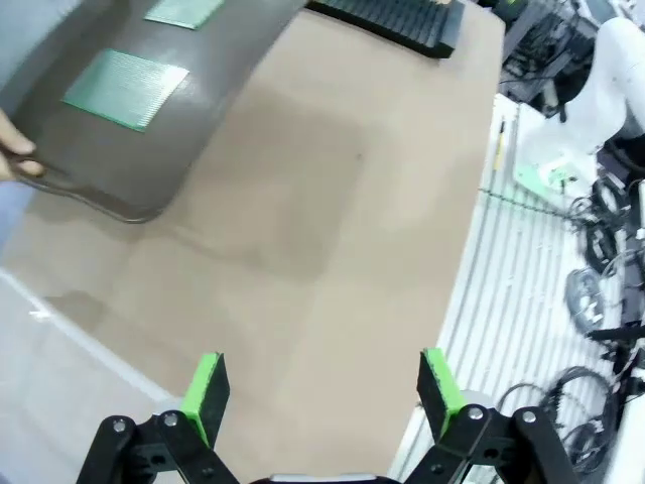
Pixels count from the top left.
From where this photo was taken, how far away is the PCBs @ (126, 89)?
About 29.7 cm from the camera.
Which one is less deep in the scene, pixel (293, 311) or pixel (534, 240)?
Pixel (293, 311) is closest.
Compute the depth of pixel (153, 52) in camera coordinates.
Roughly 31.2 cm from the viewpoint.
